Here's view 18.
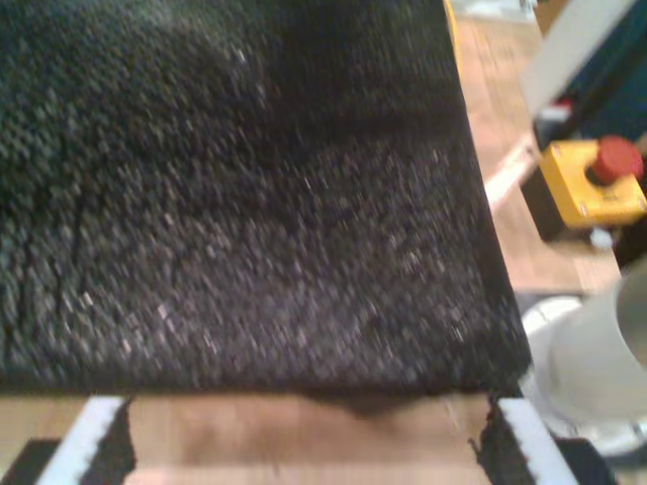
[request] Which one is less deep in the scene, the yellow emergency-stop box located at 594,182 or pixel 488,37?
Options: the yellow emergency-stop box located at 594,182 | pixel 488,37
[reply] the yellow emergency-stop box located at 594,182
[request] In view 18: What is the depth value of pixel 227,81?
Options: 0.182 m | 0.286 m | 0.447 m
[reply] 0.447 m
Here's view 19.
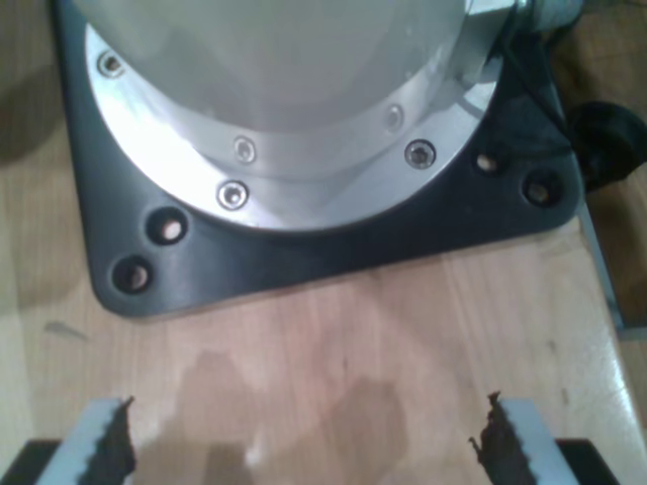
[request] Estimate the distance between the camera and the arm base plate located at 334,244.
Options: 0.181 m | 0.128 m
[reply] 0.181 m
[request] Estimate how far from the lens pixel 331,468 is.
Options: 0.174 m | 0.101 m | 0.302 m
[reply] 0.174 m
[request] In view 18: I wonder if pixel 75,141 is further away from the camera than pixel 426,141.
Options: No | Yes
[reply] No
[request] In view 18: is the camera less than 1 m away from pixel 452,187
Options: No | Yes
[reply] Yes
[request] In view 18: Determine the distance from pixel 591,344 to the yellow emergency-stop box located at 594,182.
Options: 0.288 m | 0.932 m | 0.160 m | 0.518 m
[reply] 0.160 m
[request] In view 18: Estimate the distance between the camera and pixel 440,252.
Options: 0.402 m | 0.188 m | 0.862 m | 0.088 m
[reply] 0.402 m
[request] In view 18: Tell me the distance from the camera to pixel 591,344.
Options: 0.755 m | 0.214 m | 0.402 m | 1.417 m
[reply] 0.402 m
